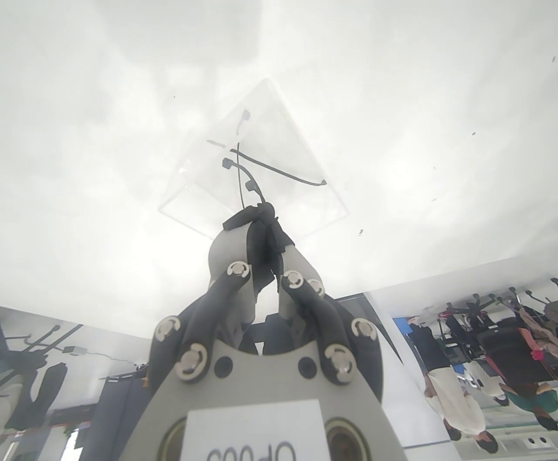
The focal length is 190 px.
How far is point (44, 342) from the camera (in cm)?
180.8
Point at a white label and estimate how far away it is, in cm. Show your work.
Location: (285, 431)
Opposite edges: (185, 430), (324, 430)
Apparent span = 324 - 185 = 139 px
Actual span ≈ 3.5 cm
Depth = focal length · actual span / apparent span = 190 · 3.5 / 139 = 4.8 cm
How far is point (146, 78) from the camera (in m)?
0.106
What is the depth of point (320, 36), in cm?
10.1
